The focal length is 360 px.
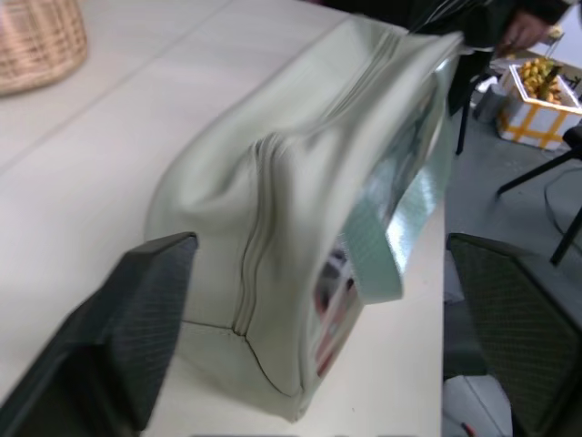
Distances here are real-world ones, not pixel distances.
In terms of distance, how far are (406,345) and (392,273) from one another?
12.4 cm

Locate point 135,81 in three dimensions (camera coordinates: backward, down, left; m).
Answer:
(-0.418, -0.164, 0.182)

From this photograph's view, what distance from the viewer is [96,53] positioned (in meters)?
0.45

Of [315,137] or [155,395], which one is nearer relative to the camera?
[155,395]

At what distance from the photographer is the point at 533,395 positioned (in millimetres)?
67

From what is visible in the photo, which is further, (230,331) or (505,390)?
(230,331)

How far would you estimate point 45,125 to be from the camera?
34.9 centimetres

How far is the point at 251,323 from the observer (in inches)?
5.59

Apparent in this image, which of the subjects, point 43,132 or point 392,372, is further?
point 43,132

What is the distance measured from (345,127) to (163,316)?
83mm

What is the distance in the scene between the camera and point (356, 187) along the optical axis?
4.44 inches

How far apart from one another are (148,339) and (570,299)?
0.08 m

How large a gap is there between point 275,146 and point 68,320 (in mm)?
77

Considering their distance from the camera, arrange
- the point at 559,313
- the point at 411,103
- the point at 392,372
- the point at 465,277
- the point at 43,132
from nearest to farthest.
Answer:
the point at 559,313 < the point at 465,277 < the point at 411,103 < the point at 392,372 < the point at 43,132

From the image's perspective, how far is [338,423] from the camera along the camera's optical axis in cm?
20.6

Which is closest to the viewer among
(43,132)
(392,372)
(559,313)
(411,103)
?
(559,313)

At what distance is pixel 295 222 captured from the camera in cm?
10.9

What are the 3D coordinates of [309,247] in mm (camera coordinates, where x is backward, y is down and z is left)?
(-109, 8, -6)

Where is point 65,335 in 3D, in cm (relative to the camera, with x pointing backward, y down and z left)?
(-5.9, 1.9, 3.8)

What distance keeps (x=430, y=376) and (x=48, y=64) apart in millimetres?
463

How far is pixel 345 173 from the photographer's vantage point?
113 mm

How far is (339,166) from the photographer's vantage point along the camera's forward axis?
4.48 inches

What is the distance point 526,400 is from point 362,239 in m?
0.07
